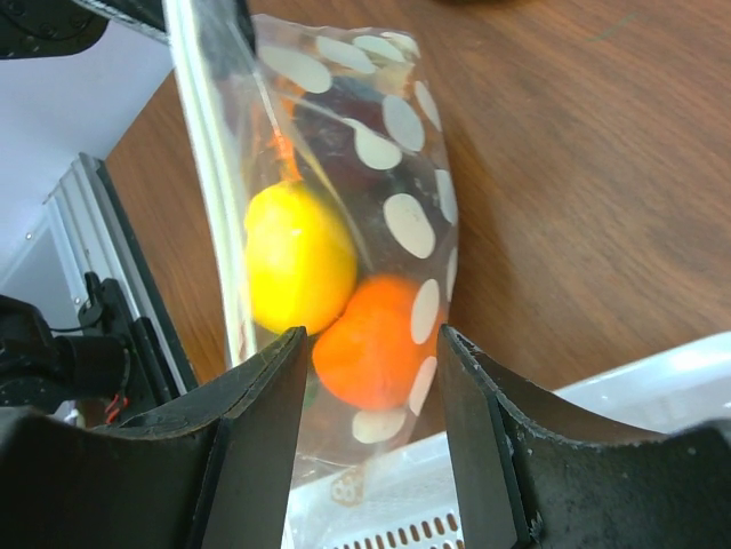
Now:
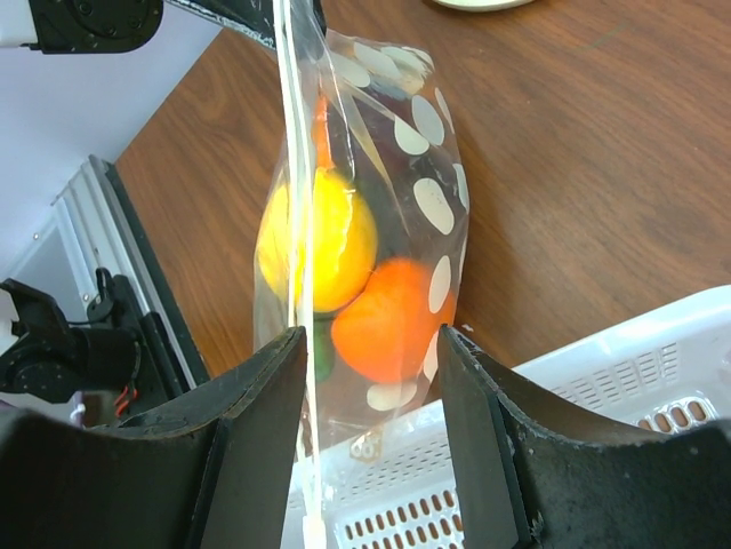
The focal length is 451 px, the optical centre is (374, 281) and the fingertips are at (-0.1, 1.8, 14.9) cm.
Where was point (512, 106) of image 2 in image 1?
[511, 105]
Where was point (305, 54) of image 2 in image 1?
[227, 70]
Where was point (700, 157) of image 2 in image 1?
[717, 163]
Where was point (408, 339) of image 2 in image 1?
[392, 367]
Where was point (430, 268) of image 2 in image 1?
[412, 292]
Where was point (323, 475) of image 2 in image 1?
[304, 517]
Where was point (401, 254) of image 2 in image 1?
[382, 274]
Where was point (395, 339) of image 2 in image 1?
[379, 366]
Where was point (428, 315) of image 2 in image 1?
[412, 344]
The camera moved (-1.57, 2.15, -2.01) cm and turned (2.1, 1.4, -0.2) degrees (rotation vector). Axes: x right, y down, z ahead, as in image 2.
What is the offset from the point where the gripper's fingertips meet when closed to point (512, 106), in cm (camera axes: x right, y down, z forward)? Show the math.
Same point in image 1: (511, 105)
Lens distortion: small
Without the rotation = (511, 105) rotated by (-2.1, -1.4, 0.2) degrees = (498, 125)
Parallax in y = 125 - 106 = 19 px
Pixels from centre = 125 - 281 = -156 px
Depth = (focal length · move down - pixels from centre · move ahead) / parallax = (451 · 2.15 - (-156) · (-2.01)) / 19 = (969.65 - 313.56) / 19 = 656.09 / 19 = 34.5 cm
Right of the camera = (x - centre x) · depth / focal length = (512 - 374) · 34.5 / 451 = 10.6 cm
Down from the camera = (y - centre y) · depth / focal length = (106 - 281) · 34.5 / 451 = -13.4 cm
From the fingertips = (right, down, depth) - fingertips = (10.6, -13.4, 34.5) - (-0.1, 1.8, 14.9) = (10.7, -15.2, 19.6) cm
Would closing now pinch that exact spot? no
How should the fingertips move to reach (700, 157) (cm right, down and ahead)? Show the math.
Same point in image 1: (717, 163)
Lens distortion: small
Without the rotation = (717, 163) rotated by (-2.1, -1.4, 0.2) degrees = (697, 184)
Parallax in y = 184 - 157 = 27 px
Pixels from centre = 184 - 281 = -97 px
Depth = (focal length · move down - pixels from centre · move ahead) / parallax = (451 · 2.15 - (-97) · (-2.01)) / 27 = (969.65 - 194.97) / 27 = 774.68 / 27 = 28.7 cm
Right of the camera ≈ 21.1 cm
Down from the camera ≈ -8.0 cm
From the fingertips = (right, down, depth) - fingertips = (21.1, -8.0, 28.7) - (-0.1, 1.8, 14.9) = (21.2, -9.8, 13.8) cm
Would closing now pinch that exact spot? no
